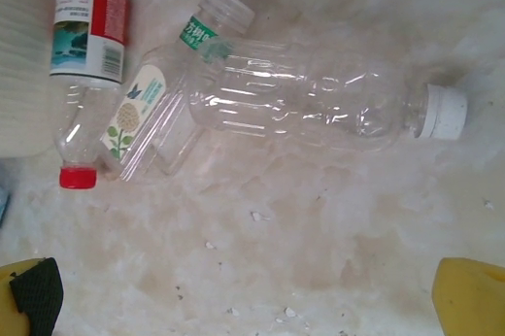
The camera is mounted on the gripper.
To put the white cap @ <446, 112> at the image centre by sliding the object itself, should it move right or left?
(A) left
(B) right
A
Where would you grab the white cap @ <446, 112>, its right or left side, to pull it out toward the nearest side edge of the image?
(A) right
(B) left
A
